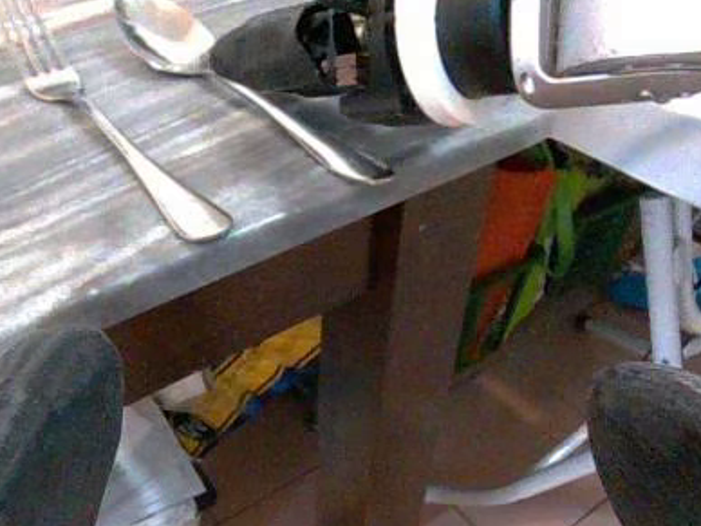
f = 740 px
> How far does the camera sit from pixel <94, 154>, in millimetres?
286
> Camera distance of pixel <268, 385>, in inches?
33.5
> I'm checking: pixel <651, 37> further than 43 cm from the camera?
No.
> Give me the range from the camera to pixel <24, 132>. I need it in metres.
0.299
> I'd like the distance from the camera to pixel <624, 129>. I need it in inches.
14.5
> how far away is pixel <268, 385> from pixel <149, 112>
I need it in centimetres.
57.7
